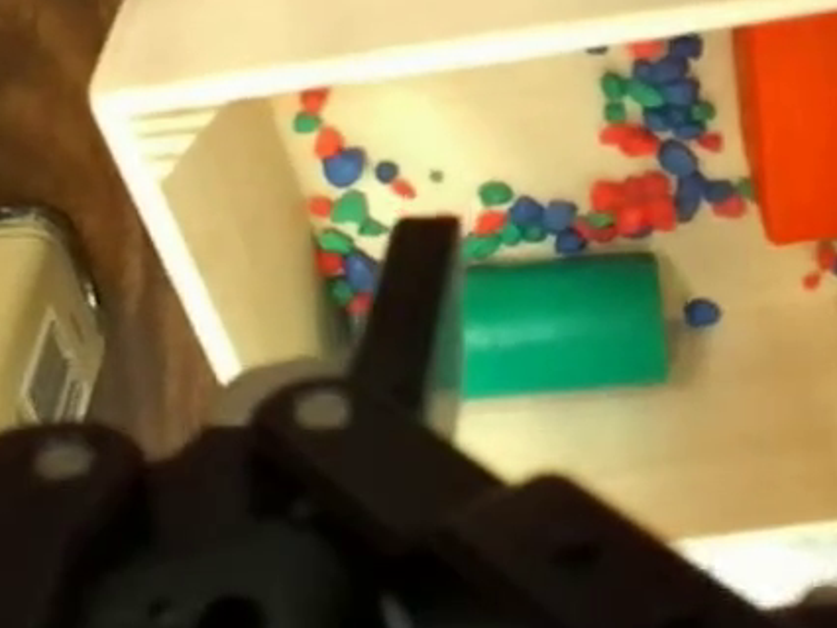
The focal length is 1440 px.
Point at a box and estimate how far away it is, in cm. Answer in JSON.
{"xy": [391, 8], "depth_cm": 21.5}
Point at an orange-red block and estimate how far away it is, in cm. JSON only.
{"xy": [828, 67], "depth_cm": 24.8}
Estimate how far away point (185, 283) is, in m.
0.230
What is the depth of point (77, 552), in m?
0.097
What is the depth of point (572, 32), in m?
0.205
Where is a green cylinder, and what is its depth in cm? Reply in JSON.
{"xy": [557, 318], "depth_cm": 29.5}
